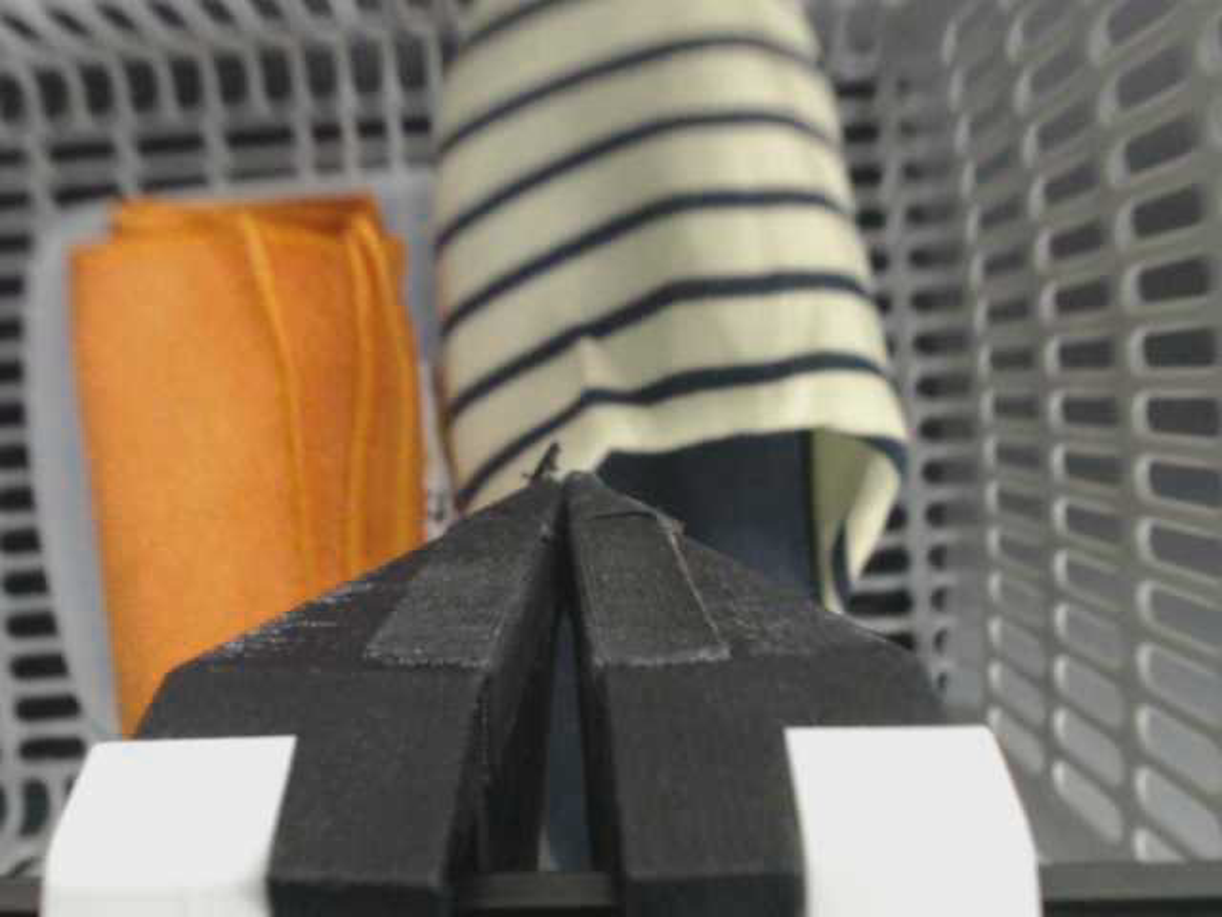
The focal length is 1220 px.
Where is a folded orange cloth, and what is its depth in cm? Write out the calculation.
Pixel: (230, 419)
Endpoints: (90, 473), (421, 427)
Size in pixels = √((421 − 90)² + (473 − 427)²) = 334 px
Real size ≈ 8.2 cm
Depth = focal length × real size / size in pixels = 1220 × 8.2 / 334 = 30.0 cm
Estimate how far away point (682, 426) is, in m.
0.251
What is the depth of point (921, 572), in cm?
36.4
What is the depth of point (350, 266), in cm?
30.3
